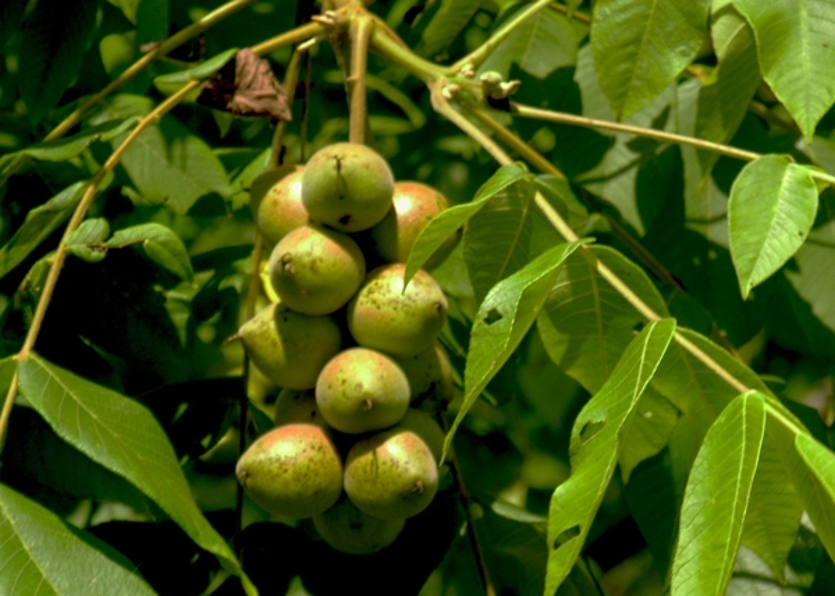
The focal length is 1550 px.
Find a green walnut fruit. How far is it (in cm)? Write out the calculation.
Pixel: (292, 471)
Endpoints: (235, 469), (341, 472)
Size in pixels = √((341 - 235)² + (472 - 469)²) = 106 px
Physical size ≈ 4.5 cm
Distance = focal length · physical size / size in pixels = 1550 · 4.5 / 106 = 65.8 cm
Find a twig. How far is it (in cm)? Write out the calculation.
Pixel: (359, 75)
Endpoints: (356, 142), (362, 14)
Size in pixels = √((362 - 356)² + (142 - 14)²) = 128 px
Physical size ≈ 6.2 cm
Distance = focal length · physical size / size in pixels = 1550 · 6.2 / 128 = 75.1 cm
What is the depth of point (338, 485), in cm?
67.2
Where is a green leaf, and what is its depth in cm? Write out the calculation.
Pixel: (505, 323)
Endpoints: (444, 457), (572, 242)
Size in pixels = √((572 - 444)² + (457 - 242)²) = 250 px
Physical size ≈ 9.8 cm
Distance = focal length · physical size / size in pixels = 1550 · 9.8 / 250 = 60.8 cm
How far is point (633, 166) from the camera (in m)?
0.829
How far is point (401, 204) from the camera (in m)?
0.711
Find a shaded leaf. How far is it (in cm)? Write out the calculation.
Pixel: (599, 447)
Endpoints: (546, 592), (654, 322)
Size in pixels = √((654 - 546)² + (592 - 322)²) = 291 px
Physical size ≈ 11.0 cm
Distance = focal length · physical size / size in pixels = 1550 · 11.0 / 291 = 58.6 cm
